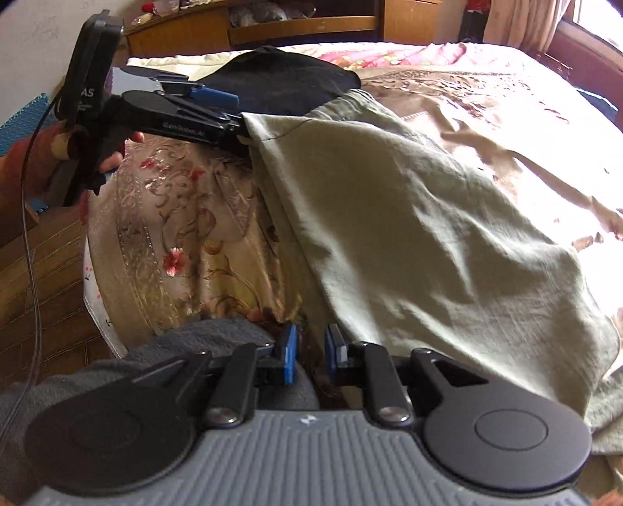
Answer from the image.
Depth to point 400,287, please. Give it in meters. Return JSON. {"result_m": 0.17}
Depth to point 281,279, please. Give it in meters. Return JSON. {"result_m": 0.22}
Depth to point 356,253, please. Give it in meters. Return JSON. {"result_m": 0.18}
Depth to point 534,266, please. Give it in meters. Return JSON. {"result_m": 0.16}
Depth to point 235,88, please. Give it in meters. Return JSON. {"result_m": 0.33}
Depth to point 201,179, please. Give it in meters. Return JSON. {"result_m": 0.28}
